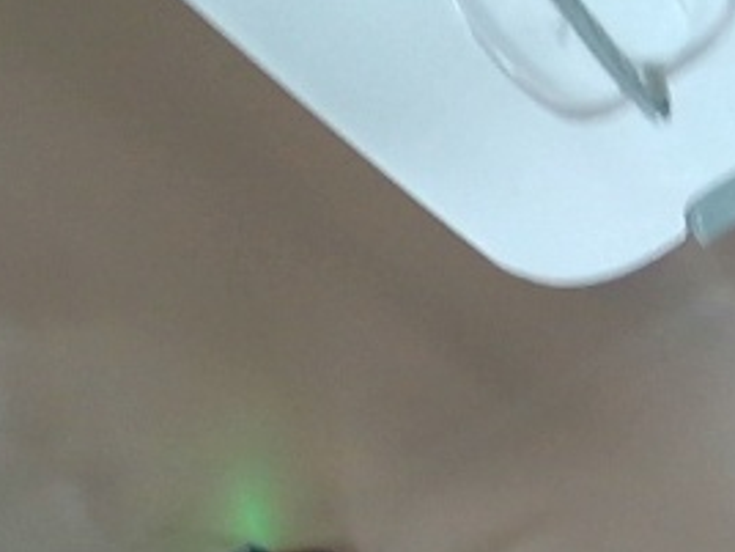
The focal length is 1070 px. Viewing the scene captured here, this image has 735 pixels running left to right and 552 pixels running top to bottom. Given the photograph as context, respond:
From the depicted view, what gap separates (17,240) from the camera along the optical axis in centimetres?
67.1

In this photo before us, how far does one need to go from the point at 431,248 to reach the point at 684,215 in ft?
0.80

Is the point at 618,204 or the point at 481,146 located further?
the point at 618,204

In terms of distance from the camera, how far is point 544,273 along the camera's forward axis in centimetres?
54.1

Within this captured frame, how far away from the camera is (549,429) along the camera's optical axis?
936 millimetres

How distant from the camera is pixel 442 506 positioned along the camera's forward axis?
1.00m

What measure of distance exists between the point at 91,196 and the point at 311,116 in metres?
0.14

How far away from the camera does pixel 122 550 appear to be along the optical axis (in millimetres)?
964

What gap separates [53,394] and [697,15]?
1.783 feet

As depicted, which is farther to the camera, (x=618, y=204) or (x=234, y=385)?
(x=234, y=385)

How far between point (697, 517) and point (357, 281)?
1.887ft

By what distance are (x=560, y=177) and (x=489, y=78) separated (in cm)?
7.2

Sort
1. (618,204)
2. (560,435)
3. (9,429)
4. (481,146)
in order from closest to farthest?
(481,146), (618,204), (9,429), (560,435)

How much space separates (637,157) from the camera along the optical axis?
0.49 m

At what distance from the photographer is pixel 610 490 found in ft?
3.41

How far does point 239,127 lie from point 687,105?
0.897 ft

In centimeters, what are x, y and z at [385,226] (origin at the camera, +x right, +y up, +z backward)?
(1.3, 3.3, -71.2)

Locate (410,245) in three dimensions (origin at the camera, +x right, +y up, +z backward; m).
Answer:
(0.030, 0.020, -0.730)

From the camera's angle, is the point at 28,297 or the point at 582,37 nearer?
the point at 582,37

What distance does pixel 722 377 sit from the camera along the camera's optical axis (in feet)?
3.01

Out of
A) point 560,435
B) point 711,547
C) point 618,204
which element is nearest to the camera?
point 618,204

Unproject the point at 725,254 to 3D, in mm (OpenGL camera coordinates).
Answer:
(273, 17, -793)

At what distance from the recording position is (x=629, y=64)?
1.433ft
